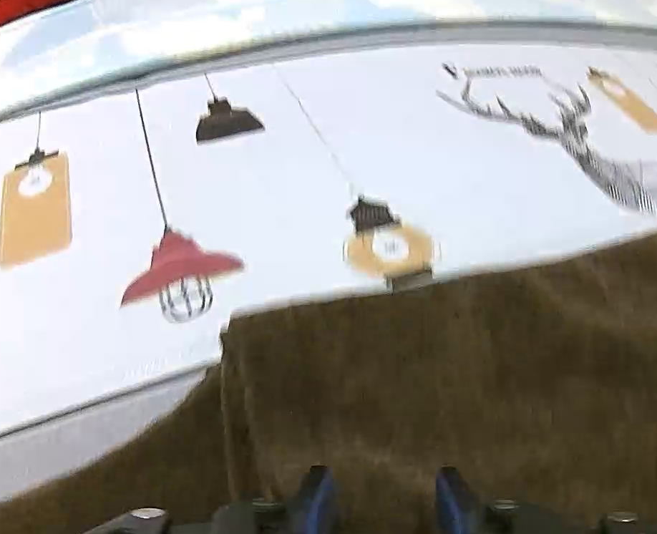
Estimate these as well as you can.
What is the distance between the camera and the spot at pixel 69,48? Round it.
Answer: 21in
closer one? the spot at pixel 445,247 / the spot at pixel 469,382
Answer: The spot at pixel 469,382
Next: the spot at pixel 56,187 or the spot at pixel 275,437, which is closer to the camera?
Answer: The spot at pixel 275,437
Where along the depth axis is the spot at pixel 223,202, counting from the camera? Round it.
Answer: 15in
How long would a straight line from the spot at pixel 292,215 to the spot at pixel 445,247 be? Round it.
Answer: 4in
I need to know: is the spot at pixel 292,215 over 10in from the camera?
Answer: Yes
